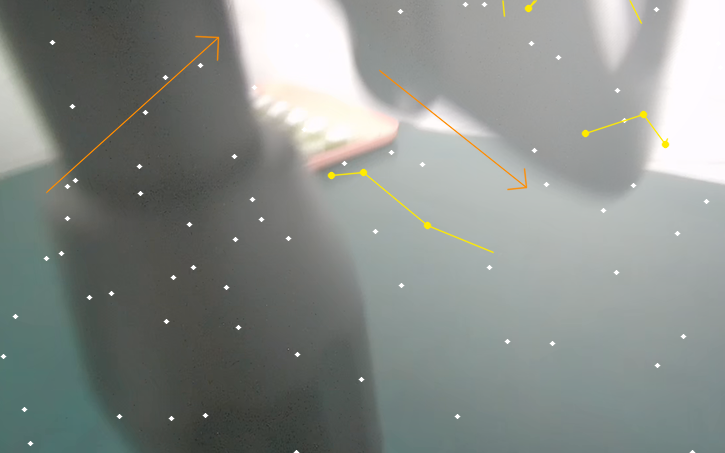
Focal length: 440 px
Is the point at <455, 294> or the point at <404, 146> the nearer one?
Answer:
point at <455, 294>
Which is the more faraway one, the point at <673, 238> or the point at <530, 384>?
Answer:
point at <673, 238>
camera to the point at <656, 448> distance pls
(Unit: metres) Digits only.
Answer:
0.187
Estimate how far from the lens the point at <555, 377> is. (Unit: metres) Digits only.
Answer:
0.225
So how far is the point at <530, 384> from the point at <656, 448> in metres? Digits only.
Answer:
0.060
